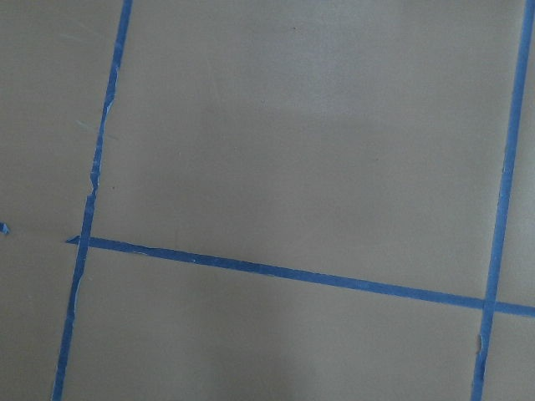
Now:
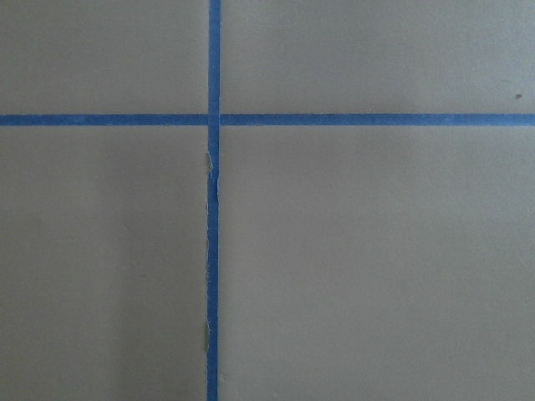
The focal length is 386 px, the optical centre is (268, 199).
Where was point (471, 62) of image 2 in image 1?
out of view
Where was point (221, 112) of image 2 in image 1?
[497, 299]
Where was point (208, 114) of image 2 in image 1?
[485, 299]
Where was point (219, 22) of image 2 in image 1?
[505, 219]
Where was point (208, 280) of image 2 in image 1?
out of view
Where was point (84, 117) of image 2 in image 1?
[368, 283]
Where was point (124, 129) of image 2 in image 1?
[404, 301]
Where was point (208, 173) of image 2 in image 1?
[477, 353]
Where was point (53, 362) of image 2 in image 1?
out of view
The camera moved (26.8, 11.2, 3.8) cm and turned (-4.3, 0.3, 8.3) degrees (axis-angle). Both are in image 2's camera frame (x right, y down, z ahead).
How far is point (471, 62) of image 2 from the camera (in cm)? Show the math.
Same point in image 1: out of view, so can't triangulate
Estimated depth ≈ 32.6 cm
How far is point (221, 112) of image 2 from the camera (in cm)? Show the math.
Same point in image 1: (497, 299)
Lens distortion: small
With the camera's turn undone = (497, 299) rotated by (4.3, -0.3, -8.3) degrees = (501, 235)
Shift in x = 501 - 221 = 280 px
Pixels from centre = 501 - 268 = 233 px
Depth = (focal length × move right - pixels from centre × move ahead) / shift = (386 × 26.8 - 233 × 3.8) / 280 = (10344.8 - 885.4) / 280 = 9459.4 / 280 = 33.8 cm
